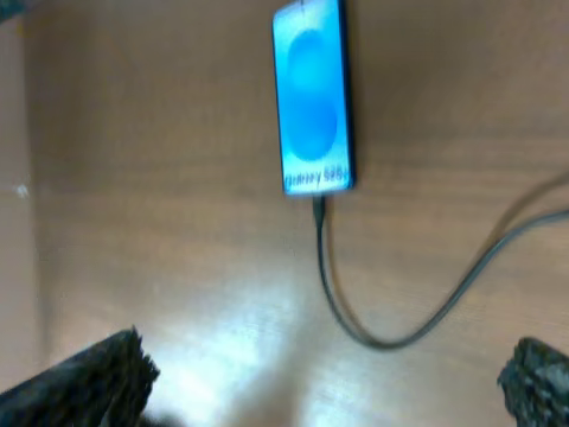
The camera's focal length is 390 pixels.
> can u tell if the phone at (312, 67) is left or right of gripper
left
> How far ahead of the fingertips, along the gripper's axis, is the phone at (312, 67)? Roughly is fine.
26 cm
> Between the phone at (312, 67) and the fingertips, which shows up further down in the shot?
the fingertips
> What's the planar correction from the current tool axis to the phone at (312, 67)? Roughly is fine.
left 2 cm / up 5 cm
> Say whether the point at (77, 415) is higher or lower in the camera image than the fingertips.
lower
